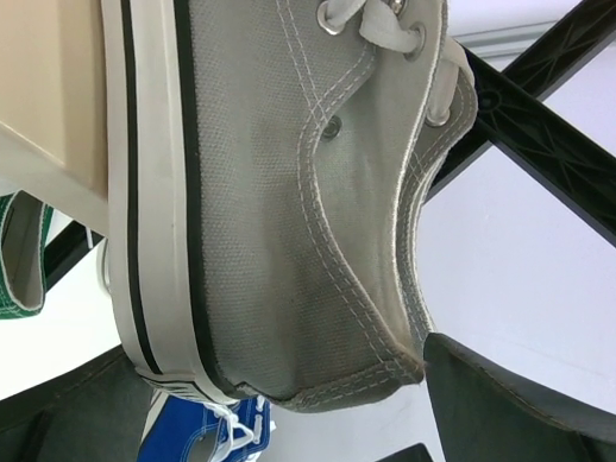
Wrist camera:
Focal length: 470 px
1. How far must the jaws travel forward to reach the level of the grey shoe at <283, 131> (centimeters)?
2.8 cm
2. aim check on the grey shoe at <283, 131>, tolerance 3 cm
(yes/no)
no
